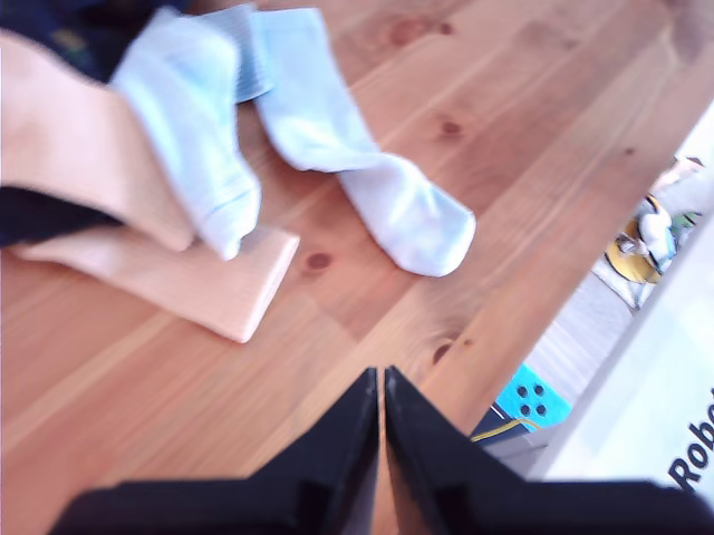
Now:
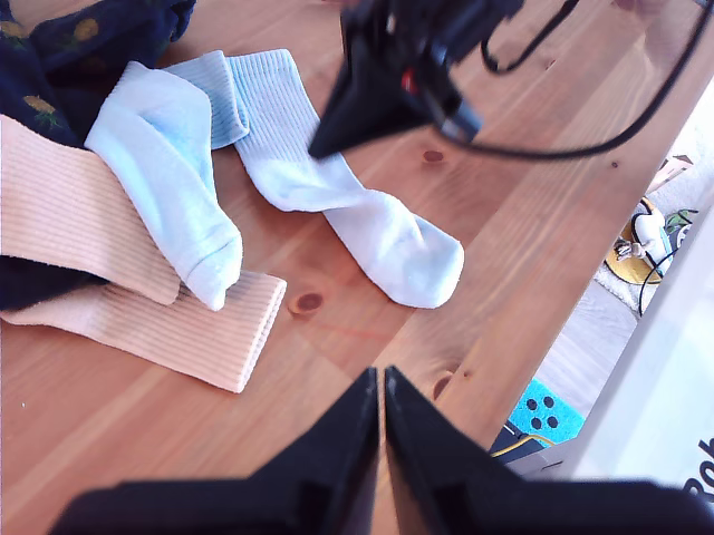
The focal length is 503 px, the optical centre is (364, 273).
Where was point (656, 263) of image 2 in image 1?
[658, 263]
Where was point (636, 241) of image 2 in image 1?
[640, 239]
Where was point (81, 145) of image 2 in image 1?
[105, 85]
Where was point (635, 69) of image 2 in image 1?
[658, 59]
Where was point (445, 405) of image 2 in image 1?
[444, 372]
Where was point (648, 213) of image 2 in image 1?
[654, 212]
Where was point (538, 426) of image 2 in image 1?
[526, 412]
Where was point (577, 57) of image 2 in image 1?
[602, 41]
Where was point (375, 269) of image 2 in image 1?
[385, 234]
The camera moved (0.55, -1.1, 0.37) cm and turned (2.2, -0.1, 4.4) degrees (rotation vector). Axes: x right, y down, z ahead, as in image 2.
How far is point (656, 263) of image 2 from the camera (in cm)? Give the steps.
In image 1: (658, 263)
Lens distortion: small
Corrected for the turn = (658, 263) rotated by (-2.2, 0.1, -4.4) degrees = (658, 260)
Parallax in y = 260 - 263 = -3 px, too small to triangulate
Estimated depth ≈ 131.4 cm
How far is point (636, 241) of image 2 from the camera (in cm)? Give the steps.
In image 1: (640, 239)
Lens distortion: small
Corrected for the turn = (640, 239) rotated by (-2.2, 0.1, -4.4) degrees = (638, 237)
Parallax in y = 237 - 241 = -4 px, too small to triangulate
Estimated depth ≈ 133.7 cm
